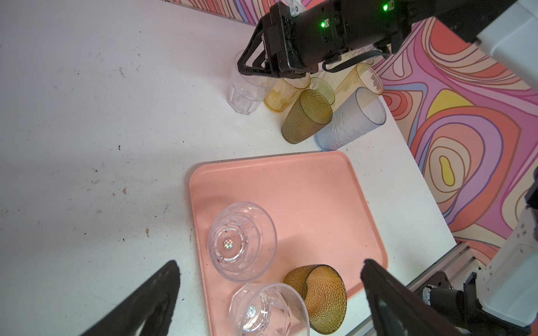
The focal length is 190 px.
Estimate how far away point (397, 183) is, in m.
0.543
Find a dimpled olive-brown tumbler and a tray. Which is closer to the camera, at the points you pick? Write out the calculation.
Dimpled olive-brown tumbler: pixel (309, 117), depth ≈ 34.1 cm
Tray: pixel (307, 189), depth ≈ 39.7 cm
Depths: 34.1 < 39.7
Answer: dimpled olive-brown tumbler
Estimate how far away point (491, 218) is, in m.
0.537
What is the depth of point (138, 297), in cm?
7.0
